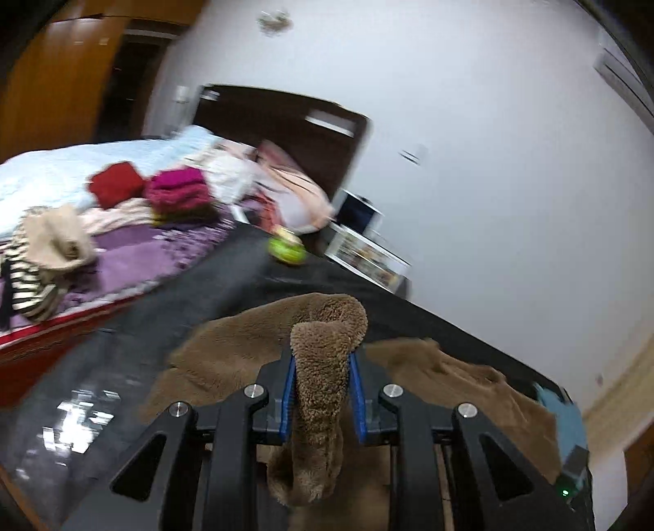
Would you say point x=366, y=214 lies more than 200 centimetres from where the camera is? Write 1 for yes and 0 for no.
0

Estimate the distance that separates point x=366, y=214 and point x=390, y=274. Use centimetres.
26.7 centimetres

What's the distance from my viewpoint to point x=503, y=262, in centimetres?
87.7 centimetres

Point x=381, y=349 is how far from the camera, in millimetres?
349 millimetres

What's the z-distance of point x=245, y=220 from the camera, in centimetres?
103.4 centimetres

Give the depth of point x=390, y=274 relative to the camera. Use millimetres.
915 millimetres

